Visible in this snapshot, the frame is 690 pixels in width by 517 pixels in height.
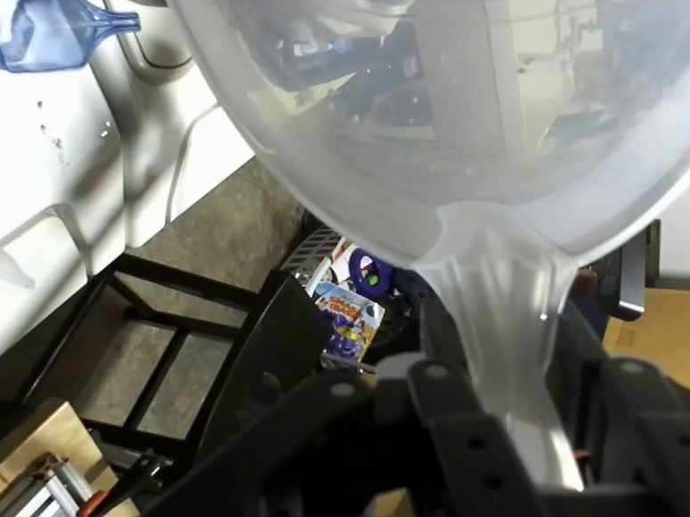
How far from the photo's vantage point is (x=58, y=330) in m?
1.328

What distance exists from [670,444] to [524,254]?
6.8 cm

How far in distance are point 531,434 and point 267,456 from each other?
0.062 meters

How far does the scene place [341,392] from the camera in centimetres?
11.8

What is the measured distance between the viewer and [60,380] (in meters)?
1.363

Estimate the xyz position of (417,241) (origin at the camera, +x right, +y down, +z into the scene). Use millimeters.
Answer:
(18, -4, 165)

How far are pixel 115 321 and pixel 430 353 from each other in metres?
1.503

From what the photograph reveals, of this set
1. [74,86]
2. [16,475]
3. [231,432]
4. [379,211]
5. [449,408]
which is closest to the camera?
[449,408]

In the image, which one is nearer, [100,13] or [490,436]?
[490,436]

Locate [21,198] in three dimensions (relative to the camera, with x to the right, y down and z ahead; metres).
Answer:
(-0.270, -0.050, 0.564)

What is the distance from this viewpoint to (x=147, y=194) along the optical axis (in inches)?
27.98

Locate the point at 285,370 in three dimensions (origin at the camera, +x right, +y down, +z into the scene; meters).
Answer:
(-0.119, 0.227, 1.327)

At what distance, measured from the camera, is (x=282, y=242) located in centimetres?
224.3

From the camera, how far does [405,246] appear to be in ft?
0.540

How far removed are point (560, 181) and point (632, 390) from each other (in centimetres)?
6.6

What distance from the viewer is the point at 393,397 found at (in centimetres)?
12.5

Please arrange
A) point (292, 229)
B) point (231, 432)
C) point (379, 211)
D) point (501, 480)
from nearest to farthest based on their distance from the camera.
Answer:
point (501, 480)
point (379, 211)
point (231, 432)
point (292, 229)

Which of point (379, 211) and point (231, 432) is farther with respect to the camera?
point (231, 432)

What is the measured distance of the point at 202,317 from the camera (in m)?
1.666

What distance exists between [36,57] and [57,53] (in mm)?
15

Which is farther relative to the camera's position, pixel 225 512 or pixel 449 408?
pixel 449 408

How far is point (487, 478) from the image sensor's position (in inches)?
3.49

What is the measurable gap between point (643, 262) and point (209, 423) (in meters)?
0.784
